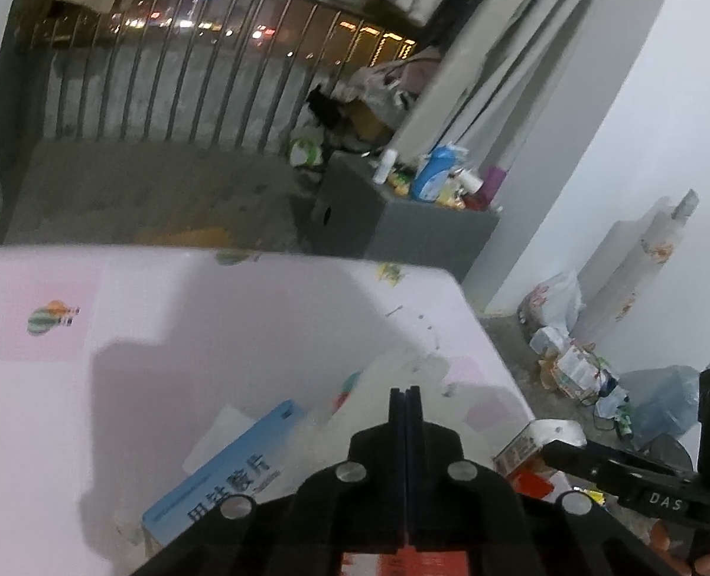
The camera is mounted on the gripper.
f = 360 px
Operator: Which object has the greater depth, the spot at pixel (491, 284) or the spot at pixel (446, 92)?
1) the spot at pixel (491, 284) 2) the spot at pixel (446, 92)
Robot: 1
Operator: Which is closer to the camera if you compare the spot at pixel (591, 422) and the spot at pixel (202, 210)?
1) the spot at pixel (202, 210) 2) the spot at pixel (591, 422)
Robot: 2
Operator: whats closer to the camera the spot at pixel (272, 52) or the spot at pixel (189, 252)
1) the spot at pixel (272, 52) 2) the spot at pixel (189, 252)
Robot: 2
